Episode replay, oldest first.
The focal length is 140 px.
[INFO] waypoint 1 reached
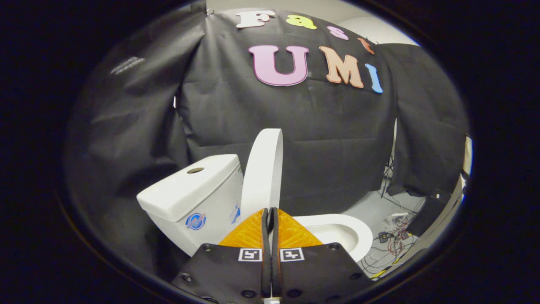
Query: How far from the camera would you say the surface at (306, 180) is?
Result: Roughly 0.753m.
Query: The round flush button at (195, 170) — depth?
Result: 0.289m.
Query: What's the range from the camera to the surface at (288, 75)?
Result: Estimated at 0.559m.
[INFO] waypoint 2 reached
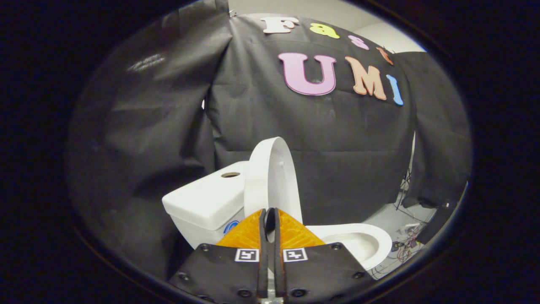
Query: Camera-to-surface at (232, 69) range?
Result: The depth is 0.540m.
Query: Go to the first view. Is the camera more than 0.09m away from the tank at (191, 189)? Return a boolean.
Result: True
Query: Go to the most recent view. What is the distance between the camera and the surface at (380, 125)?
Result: Depth: 0.628m.
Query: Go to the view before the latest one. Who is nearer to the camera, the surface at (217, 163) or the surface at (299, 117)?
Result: Going with the surface at (217, 163).
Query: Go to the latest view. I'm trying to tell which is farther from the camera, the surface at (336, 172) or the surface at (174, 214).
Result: The surface at (336, 172) is more distant.
